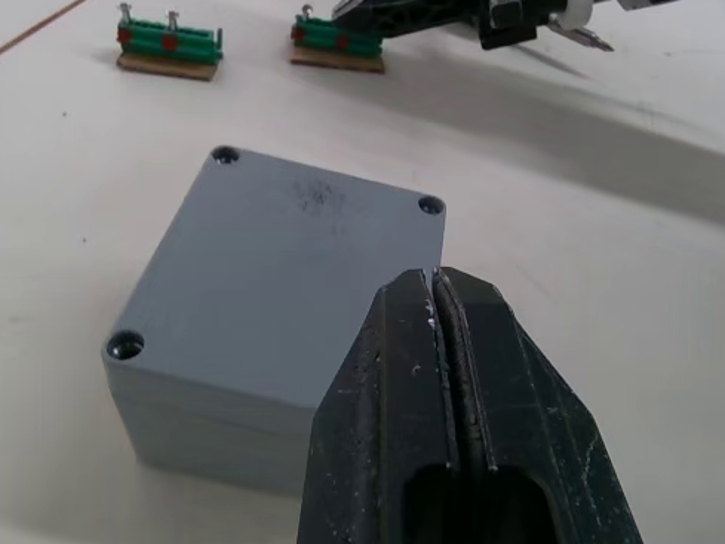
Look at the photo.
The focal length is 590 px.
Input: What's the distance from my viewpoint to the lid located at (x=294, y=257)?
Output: From where the picture was taken, the lid located at (x=294, y=257) is about 151 mm away.
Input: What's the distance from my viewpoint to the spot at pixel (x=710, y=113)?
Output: From where the picture was taken, the spot at pixel (x=710, y=113) is about 351 mm away.
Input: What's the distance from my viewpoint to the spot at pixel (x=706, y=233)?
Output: From where the picture was taken, the spot at pixel (x=706, y=233) is about 275 mm away.
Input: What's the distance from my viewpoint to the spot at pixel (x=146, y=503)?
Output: From where the picture was taken, the spot at pixel (x=146, y=503) is about 159 mm away.
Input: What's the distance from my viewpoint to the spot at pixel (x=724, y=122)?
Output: From where the picture was taken, the spot at pixel (x=724, y=122) is about 346 mm away.
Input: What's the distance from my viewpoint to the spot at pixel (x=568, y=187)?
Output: From where the picture was taken, the spot at pixel (x=568, y=187) is about 277 mm away.
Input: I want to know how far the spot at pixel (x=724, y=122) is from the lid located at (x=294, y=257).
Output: Straight-line distance, the spot at pixel (x=724, y=122) to the lid located at (x=294, y=257): 321 mm.
